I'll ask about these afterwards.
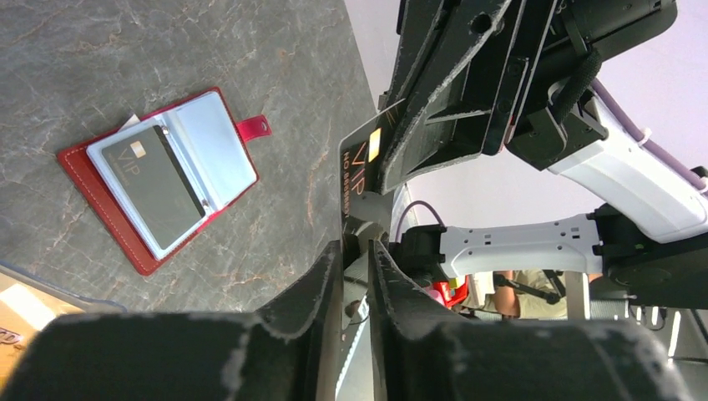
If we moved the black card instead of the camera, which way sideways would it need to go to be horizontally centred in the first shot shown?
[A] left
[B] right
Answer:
B
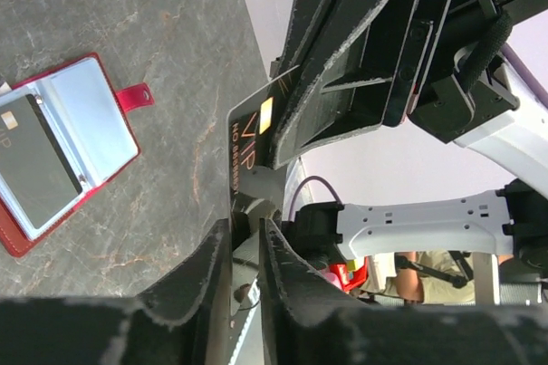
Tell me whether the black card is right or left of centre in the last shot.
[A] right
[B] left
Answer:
B
